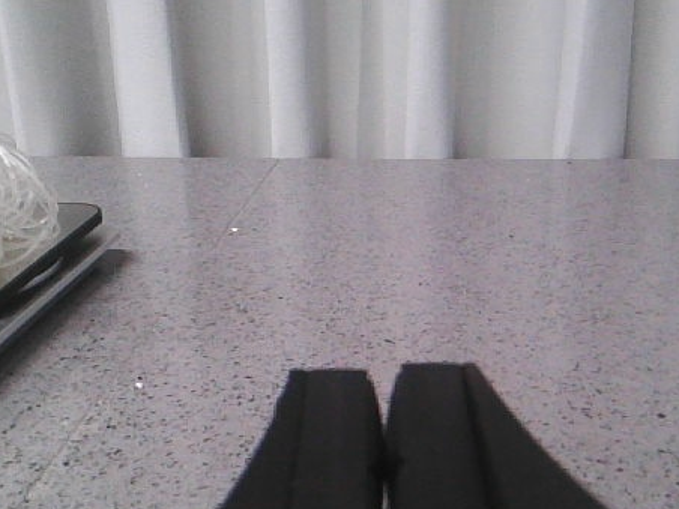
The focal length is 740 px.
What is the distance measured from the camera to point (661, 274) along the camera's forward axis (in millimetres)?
440

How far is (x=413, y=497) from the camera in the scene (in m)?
0.079

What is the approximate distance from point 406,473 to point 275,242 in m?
0.423

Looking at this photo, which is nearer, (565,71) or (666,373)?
(666,373)

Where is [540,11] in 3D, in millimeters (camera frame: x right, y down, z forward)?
(183, -222, 662)

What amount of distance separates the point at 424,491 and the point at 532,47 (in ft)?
2.151

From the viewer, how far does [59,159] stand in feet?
2.356

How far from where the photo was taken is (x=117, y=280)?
44.8 centimetres

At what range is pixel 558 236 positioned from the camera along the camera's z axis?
19.80 inches

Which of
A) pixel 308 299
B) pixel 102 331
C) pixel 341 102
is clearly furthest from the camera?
pixel 341 102

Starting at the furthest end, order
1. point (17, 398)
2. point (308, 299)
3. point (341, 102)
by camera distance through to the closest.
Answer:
1. point (341, 102)
2. point (308, 299)
3. point (17, 398)

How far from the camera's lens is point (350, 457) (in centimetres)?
8.4

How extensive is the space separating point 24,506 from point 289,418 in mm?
215

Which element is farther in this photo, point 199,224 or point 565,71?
point 565,71

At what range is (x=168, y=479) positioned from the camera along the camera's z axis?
0.280 meters

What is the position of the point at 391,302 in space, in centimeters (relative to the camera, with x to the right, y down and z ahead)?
(2.9, 2.7, 41.2)

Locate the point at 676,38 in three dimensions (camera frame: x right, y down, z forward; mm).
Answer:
(307, -197, 659)

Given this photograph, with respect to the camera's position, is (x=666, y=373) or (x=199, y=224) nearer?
(x=666, y=373)

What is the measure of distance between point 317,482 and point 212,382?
26.8 cm

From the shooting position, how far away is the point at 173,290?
0.433 metres

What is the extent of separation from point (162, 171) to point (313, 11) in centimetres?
20.2

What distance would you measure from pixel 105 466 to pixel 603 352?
0.228 m

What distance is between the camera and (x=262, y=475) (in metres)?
0.082
